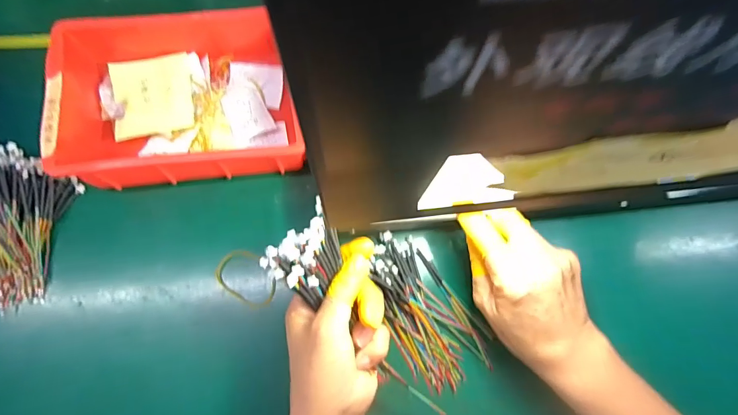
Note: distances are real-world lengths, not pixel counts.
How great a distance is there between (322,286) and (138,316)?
0.587ft

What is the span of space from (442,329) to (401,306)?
38 mm

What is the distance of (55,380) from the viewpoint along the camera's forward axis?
329 mm

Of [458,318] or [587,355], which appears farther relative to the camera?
[458,318]

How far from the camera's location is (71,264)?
34.3 cm

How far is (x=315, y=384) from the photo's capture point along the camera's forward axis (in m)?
0.249

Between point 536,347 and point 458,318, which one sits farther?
point 458,318

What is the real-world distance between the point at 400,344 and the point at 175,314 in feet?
0.630

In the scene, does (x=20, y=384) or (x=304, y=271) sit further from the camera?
(x=20, y=384)

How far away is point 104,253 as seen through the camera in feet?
1.127

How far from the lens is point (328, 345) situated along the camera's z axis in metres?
0.253

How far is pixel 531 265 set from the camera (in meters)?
0.258

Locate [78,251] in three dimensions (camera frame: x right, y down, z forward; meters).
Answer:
(-0.253, 0.038, 0.344)

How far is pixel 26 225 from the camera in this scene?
340mm

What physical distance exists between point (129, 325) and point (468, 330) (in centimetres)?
28.6

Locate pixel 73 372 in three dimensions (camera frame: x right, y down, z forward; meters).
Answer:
(-0.245, 0.137, 0.329)

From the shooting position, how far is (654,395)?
0.907ft

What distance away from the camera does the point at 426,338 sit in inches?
12.83

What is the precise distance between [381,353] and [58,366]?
273mm

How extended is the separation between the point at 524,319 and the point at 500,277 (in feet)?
0.106

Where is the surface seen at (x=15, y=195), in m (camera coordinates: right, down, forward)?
(-0.306, -0.010, 0.342)
